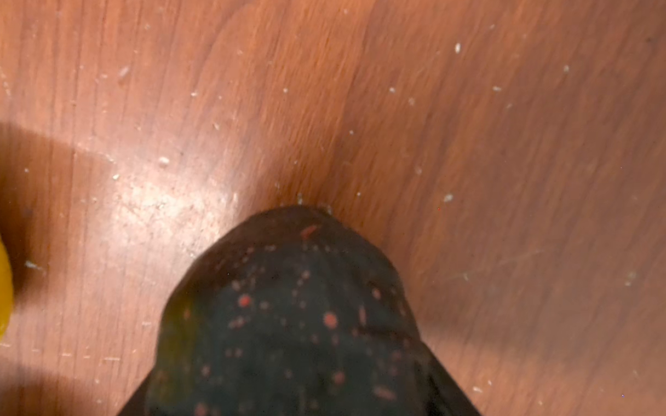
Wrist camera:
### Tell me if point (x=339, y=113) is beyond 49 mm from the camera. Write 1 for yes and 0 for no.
1

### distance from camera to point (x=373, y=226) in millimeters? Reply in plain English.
Somewhere near 108 mm.

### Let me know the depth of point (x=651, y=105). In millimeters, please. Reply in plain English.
The camera is 96 mm from point (x=651, y=105).

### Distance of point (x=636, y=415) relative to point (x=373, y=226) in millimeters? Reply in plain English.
Roughly 99 mm in a straight line.

